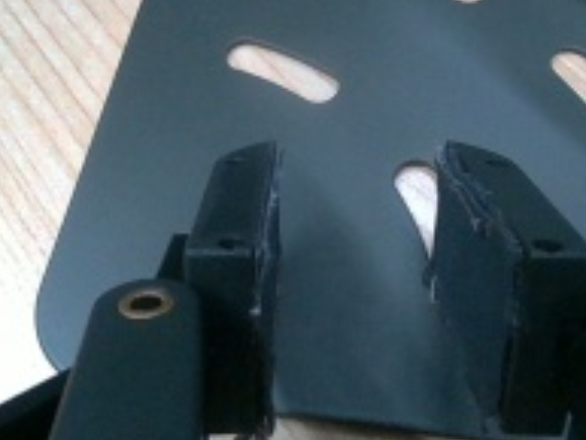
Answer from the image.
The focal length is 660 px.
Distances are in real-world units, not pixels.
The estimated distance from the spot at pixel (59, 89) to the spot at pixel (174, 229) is 2 inches.
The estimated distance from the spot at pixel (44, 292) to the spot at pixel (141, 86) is 2 inches.
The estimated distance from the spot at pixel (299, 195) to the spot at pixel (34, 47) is 3 inches.
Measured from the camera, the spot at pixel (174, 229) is 4 inches away.
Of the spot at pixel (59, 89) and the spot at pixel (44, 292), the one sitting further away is the spot at pixel (59, 89).
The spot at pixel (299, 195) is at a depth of 5 inches.
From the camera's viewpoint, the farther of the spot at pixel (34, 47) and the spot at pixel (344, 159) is the spot at pixel (34, 47).
